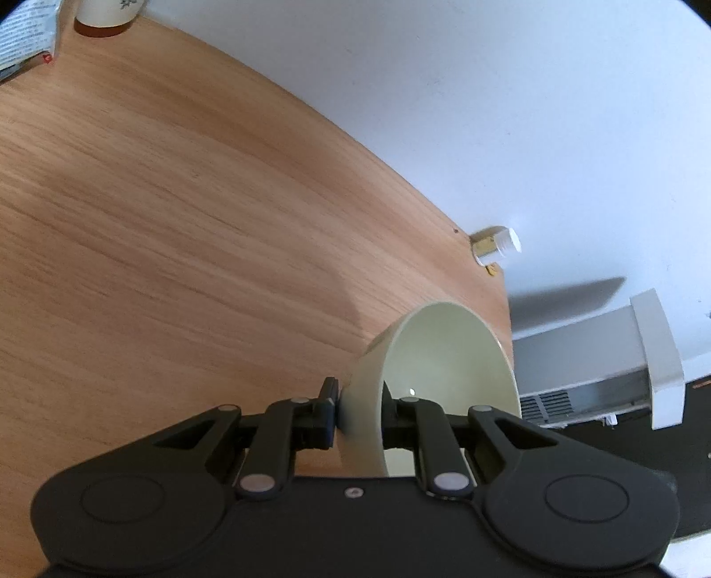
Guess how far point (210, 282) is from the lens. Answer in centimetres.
24.7 cm.
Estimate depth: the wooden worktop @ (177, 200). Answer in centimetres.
24.8 cm.
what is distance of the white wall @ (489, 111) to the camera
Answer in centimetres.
35.1 cm.
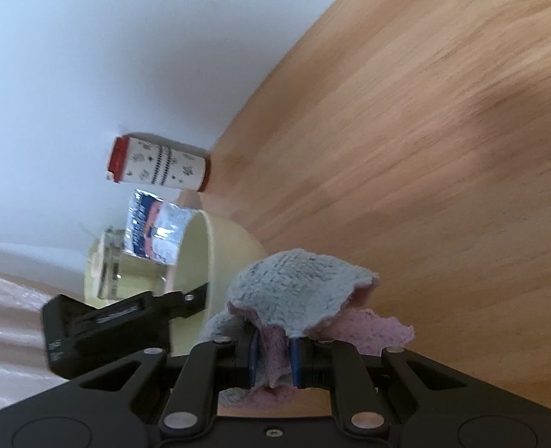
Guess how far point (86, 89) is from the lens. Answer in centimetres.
39.6 cm.
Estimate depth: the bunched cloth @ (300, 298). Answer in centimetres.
10.4 cm.
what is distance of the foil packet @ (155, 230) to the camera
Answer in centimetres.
57.1 cm.
